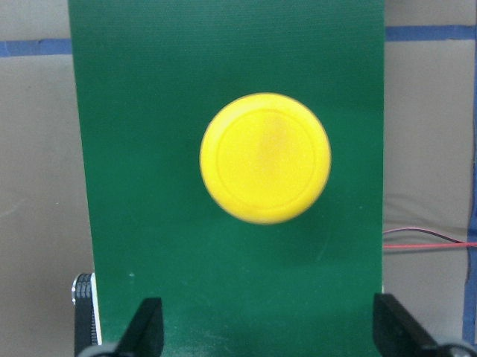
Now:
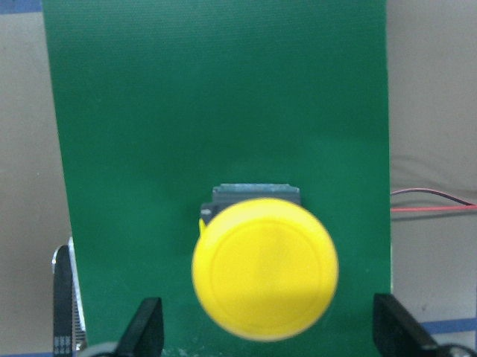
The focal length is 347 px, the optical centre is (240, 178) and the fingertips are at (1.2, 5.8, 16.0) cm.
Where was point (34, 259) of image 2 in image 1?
[52, 282]
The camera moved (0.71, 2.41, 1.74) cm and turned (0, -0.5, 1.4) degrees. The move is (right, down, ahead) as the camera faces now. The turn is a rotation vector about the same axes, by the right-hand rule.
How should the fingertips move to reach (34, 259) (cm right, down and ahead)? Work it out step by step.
Same point in image 1: (52, 282)
Lens distortion: small
Corrected for the turn = (52, 282) rotated by (0, 0.5, -1.4) degrees = (58, 286)
Disparity in y = 286 - 259 = 27 px
Pixels from centre = 286 - 178 = 108 px
Depth = (focal length * move down - pixels from centre * move ahead) / disparity = (347 * 2.41 - 108 * 1.74) / 27 = (836.27 - 187.92) / 27 = 648.35 / 27 = 24.0 cm
Right of the camera = (x - centre x) * depth / focal length = (34 - 240) * 24.0 / 347 = -14.2 cm
Down from the camera = (y - centre y) * depth / focal length = (259 - 178) * 24.0 / 347 = 5.6 cm
Offset = (right, down, depth) - fingertips = (-14.2, 5.6, 24.0) - (1.2, 5.8, 16.0) = (-15.4, -0.2, 8.0) cm
Would the fingertips close on that exact spot? no
